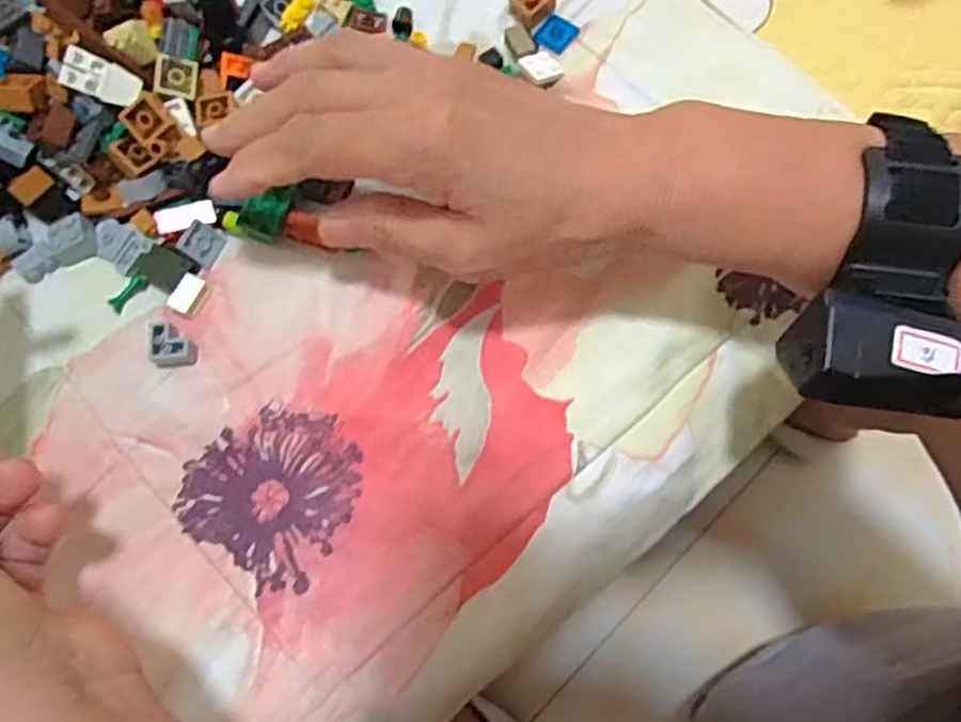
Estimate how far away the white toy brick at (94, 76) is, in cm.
31.1
